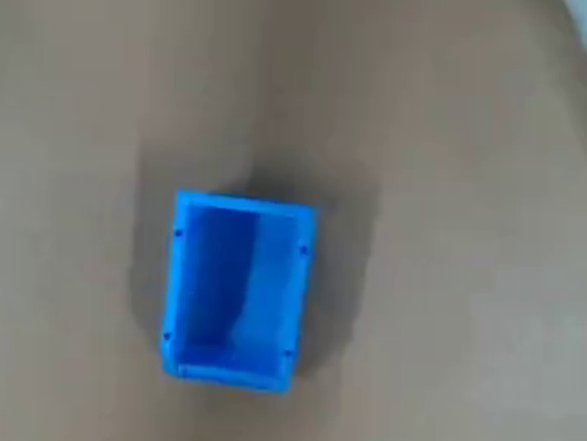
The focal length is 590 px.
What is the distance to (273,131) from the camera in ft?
1.778

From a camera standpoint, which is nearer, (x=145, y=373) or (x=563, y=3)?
(x=563, y=3)

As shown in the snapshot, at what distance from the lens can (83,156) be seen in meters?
0.542

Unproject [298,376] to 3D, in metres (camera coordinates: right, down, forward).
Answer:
(0.004, 0.151, 0.572)

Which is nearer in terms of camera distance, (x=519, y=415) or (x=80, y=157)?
(x=80, y=157)

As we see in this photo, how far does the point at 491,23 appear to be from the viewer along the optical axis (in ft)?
1.749

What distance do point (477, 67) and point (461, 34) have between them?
0.106 feet

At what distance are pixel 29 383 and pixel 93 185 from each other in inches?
8.52

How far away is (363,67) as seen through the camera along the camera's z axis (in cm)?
53.6

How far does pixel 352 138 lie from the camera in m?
0.544

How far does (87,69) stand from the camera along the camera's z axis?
532 millimetres

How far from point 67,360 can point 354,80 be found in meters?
0.386

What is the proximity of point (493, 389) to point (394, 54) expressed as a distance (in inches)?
12.80

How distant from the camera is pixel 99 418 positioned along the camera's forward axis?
575 mm

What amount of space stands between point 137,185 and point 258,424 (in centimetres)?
26.3

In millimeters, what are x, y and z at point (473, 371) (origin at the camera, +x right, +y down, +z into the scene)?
(169, 143, 573)

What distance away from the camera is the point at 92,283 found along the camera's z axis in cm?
55.8

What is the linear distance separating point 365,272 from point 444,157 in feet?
0.409

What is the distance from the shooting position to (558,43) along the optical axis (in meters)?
0.536

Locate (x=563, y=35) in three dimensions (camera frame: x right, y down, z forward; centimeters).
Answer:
(22.8, -15.7, 53.5)
